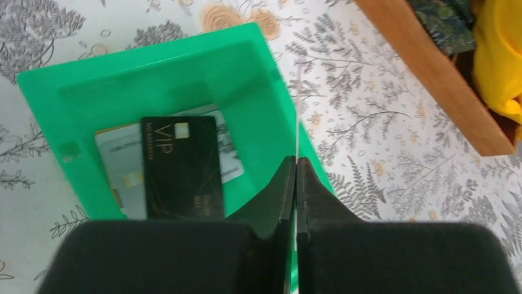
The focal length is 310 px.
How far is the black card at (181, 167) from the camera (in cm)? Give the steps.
Physical span ≈ 4.6 cm
Edges: (144, 170), (219, 165)
Span in pixels = sqrt((219 - 144)^2 + (170 - 165)^2) = 75 px
Depth = focal length * physical span / span in pixels = 310 * 4.6 / 75 = 19.0 cm
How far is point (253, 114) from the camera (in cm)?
21.9
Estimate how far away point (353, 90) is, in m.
0.34
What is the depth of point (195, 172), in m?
0.20
